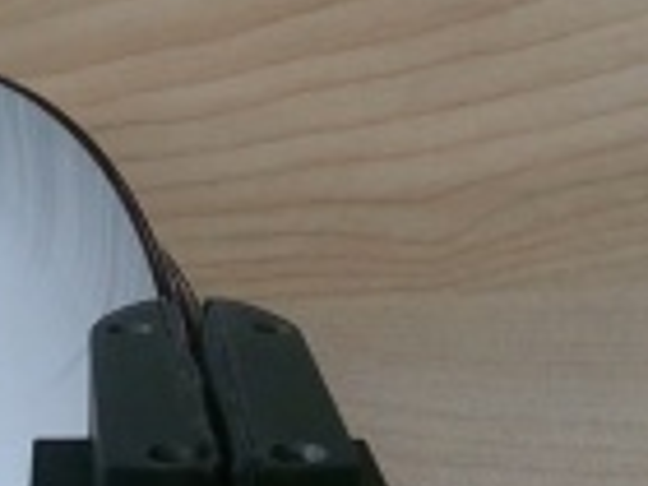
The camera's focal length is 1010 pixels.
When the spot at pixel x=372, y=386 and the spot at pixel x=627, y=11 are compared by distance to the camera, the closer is the spot at pixel x=372, y=386.
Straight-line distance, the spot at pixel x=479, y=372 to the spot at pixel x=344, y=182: 4.5 centimeters.
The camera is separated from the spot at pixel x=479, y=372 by 15.8 centimeters.
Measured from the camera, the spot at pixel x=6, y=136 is 16.0 centimeters away.
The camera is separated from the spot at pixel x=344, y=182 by 18.5 centimeters.
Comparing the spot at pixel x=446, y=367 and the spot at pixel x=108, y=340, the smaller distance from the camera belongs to the spot at pixel x=108, y=340.
